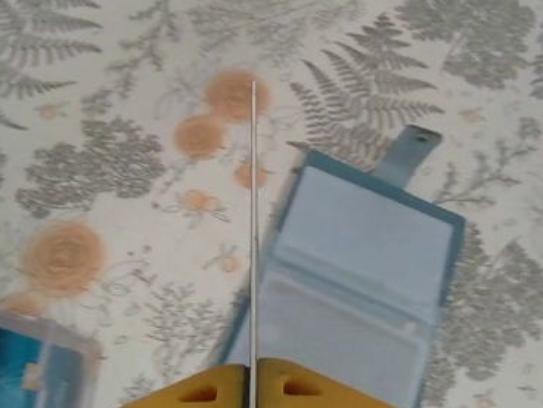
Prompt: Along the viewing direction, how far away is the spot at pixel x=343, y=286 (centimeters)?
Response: I'd estimate 32.1 cm.

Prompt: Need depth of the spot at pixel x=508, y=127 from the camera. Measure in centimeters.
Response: That's 40.3 cm.

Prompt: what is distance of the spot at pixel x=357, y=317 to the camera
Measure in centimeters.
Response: It's about 31.5 cm away.

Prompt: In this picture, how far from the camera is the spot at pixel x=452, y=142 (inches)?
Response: About 15.3 in from the camera.

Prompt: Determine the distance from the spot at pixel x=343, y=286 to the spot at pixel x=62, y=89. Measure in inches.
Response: About 8.0 in apart.

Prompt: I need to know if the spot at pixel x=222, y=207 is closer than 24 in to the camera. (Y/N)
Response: Y

